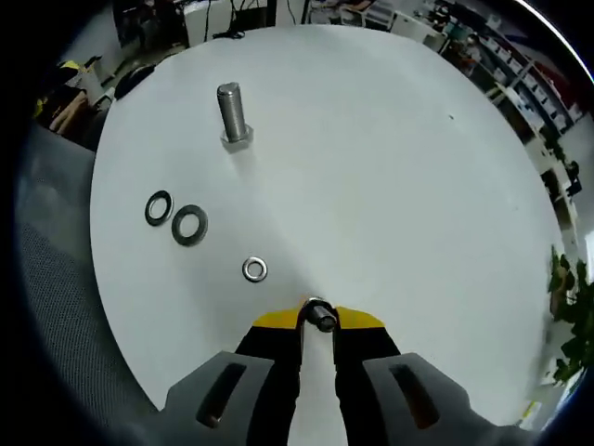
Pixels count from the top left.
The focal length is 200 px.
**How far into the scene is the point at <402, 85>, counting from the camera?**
Close to 26.9 centimetres.

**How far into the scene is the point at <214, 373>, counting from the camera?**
Close to 4.6 centimetres.

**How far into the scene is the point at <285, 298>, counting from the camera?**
Close to 13.8 centimetres.

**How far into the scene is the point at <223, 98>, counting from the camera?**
Close to 11.9 centimetres.

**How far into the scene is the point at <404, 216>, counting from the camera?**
Close to 17.4 centimetres.

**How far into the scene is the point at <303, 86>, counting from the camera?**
Close to 22.1 centimetres.

